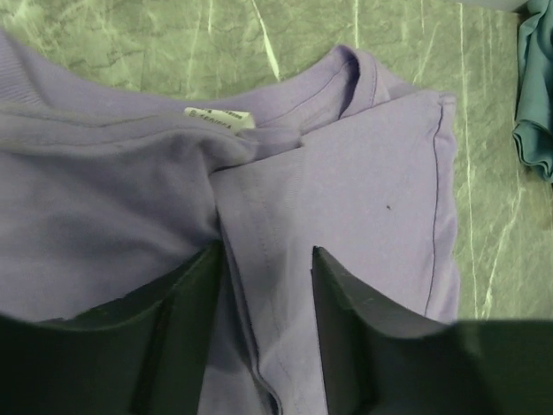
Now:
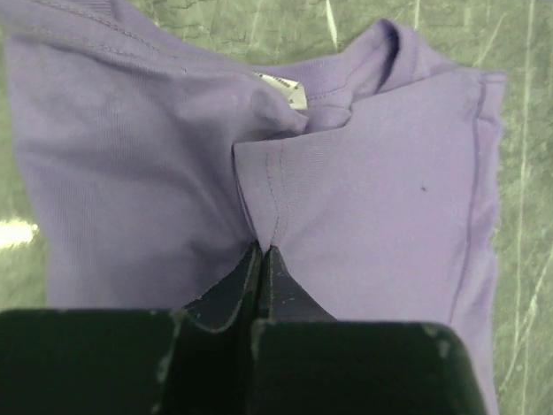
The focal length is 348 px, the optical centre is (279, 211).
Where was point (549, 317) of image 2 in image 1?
[502, 304]
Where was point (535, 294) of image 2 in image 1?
[490, 286]
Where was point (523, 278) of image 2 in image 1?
[478, 274]
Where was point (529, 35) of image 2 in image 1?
[461, 41]
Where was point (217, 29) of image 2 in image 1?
[148, 84]
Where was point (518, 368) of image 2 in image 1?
hidden
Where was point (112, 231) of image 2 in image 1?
hidden
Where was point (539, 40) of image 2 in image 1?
[470, 44]
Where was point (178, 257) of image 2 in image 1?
hidden
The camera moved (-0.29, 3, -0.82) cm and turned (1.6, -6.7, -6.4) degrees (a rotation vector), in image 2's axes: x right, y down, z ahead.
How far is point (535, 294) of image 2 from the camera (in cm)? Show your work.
Match in image 1: (490, 286)
Lens distortion: small
Corrected for the turn = (490, 286) rotated by (-1.6, 6.7, 6.4) degrees = (541, 331)
Parallax in y = 331 − 294 = 37 px
Pixels from centre = 331 − 211 = 120 px
Depth = (focal length × move down − pixels from centre × move ahead) / parallax = (348 × 3 − 120 × (-0.82)) / 37 = (1044 − (-98.4)) / 37 = 1142.4 / 37 = 30.9 cm
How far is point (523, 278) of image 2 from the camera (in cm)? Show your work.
Match in image 1: (478, 274)
Lens distortion: small
Corrected for the turn = (478, 274) rotated by (-1.6, 6.7, 6.4) degrees = (528, 316)
Parallax in y = 316 − 278 = 38 px
Pixels from centre = 316 − 211 = 105 px
Depth = (focal length × move down − pixels from centre × move ahead) / parallax = (348 × 3 − 105 × (-0.82)) / 38 = (1044 − (-86.1)) / 38 = 1130.1 / 38 = 29.7 cm
